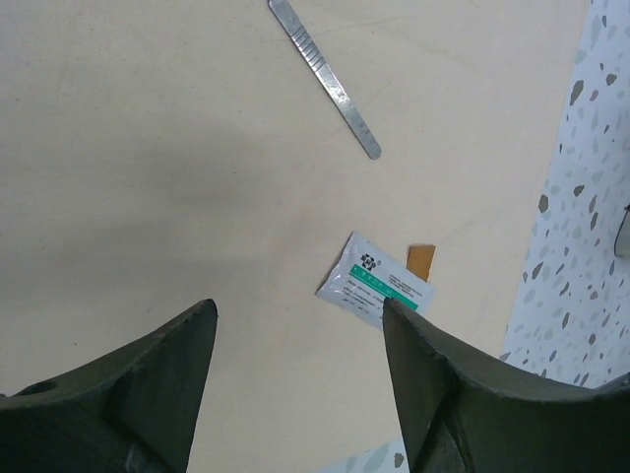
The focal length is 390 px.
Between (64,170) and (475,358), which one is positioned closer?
(475,358)

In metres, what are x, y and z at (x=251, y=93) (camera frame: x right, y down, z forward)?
(-0.035, -0.073, 0.190)

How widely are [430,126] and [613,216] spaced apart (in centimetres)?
33.2

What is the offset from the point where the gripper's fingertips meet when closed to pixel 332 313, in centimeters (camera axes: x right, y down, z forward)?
(1.5, 2.4, 10.5)

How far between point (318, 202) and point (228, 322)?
86mm

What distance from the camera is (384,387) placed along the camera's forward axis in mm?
302

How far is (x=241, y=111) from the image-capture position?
0.624 feet

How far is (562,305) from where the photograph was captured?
43.5 cm

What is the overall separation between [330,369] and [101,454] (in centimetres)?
21.0

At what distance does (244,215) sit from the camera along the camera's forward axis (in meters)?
0.20

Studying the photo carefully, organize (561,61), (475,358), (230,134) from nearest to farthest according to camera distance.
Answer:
(475,358) < (230,134) < (561,61)

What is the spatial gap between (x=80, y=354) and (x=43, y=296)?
33 mm

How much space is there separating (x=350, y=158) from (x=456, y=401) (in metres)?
0.18

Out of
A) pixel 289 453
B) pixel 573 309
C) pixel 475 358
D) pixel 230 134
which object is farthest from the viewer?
pixel 573 309

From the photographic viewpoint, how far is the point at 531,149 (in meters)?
0.32

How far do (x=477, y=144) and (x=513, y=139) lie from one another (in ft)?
0.14

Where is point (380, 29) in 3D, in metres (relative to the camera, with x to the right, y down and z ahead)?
(0.034, -0.120, 0.218)

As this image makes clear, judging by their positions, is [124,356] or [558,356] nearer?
[124,356]

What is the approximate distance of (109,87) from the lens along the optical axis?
0.522ft

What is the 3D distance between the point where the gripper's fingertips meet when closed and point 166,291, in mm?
84

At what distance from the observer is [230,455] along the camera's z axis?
0.24 metres

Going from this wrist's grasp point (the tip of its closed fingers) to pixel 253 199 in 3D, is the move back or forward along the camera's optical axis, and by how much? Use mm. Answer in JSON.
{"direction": "forward", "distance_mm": 57}

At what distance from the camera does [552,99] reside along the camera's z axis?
0.32 metres

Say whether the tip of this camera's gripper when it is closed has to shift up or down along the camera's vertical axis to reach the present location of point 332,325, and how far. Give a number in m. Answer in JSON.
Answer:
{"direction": "down", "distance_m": 0.033}

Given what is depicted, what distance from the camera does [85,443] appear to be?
62 mm

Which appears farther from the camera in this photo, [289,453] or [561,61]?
[561,61]

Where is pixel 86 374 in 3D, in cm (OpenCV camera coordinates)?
(-4.8, 2.8, 7.8)
